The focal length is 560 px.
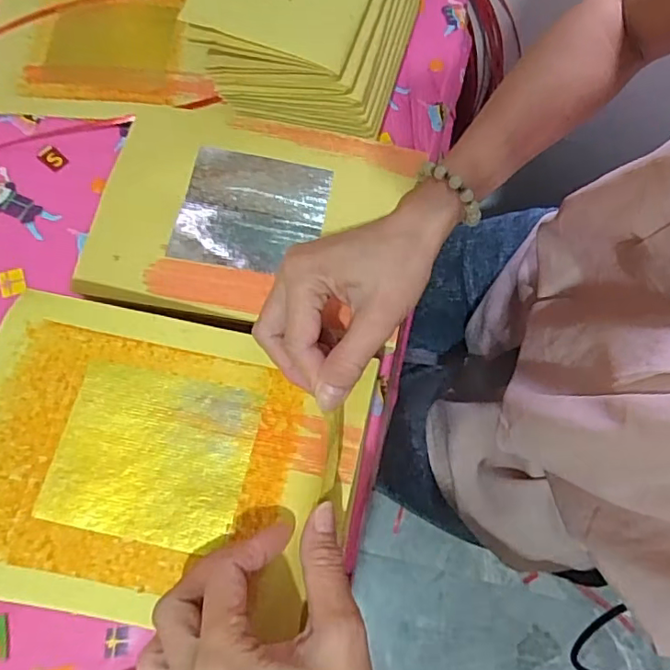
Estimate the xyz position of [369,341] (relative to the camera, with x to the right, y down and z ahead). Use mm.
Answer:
(20, 2, 303)

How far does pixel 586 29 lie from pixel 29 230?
1.463ft

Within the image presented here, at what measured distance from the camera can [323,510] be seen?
30.5 cm

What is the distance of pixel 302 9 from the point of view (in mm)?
373

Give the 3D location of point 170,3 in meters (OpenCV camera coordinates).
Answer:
(-0.153, -0.310, 0.506)

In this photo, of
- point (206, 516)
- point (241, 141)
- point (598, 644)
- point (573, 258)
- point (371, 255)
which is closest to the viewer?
point (371, 255)

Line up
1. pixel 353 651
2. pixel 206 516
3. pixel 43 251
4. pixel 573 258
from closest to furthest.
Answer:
1. pixel 353 651
2. pixel 206 516
3. pixel 573 258
4. pixel 43 251

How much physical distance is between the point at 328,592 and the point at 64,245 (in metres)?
0.343

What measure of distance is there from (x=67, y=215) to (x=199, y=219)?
0.133m

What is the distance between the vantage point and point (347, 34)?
374 millimetres

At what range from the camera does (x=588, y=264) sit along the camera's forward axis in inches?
14.56

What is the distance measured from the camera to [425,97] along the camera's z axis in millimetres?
477

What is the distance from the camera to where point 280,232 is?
1.368 feet

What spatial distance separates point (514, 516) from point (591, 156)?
402mm

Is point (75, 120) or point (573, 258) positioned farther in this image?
point (75, 120)

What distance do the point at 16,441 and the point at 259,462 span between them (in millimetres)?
139

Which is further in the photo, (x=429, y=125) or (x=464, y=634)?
(x=464, y=634)

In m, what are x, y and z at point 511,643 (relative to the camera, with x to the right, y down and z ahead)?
(0.324, 0.547, 1.076)

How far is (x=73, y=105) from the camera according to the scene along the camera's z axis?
491 mm

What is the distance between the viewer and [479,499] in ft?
1.642

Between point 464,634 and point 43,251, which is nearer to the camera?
point 43,251

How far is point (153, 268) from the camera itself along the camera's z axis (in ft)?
1.361

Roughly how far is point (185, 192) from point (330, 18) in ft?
0.546
